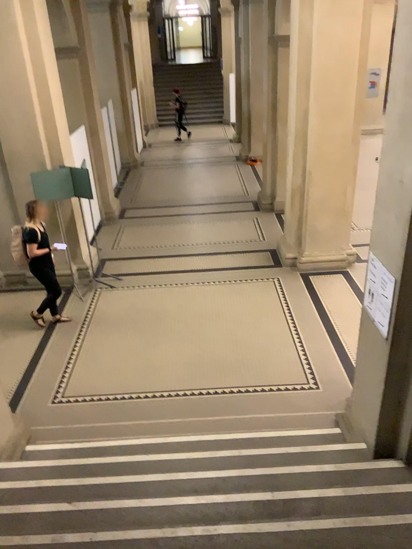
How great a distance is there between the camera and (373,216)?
10.1 ft

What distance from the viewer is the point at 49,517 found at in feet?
8.85

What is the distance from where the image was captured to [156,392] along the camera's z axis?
4.69m

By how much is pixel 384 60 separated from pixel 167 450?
10.3 ft

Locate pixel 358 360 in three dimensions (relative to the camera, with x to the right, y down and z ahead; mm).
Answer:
(1126, 675, 3355)

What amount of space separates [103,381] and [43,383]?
64 cm

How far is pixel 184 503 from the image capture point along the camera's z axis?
2.79 m

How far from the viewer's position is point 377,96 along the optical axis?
282 cm

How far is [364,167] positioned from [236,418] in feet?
8.22

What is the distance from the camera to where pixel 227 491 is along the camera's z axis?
291 centimetres

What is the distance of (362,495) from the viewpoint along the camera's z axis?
9.22 ft

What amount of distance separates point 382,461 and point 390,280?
4.35ft

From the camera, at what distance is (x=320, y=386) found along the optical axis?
4.61m

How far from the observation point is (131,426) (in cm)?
418

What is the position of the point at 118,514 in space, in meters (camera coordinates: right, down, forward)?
(-0.52, 1.47, 2.72)

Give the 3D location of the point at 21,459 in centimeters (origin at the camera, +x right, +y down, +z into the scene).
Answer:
(-144, 149, 358)

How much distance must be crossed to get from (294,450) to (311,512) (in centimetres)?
86
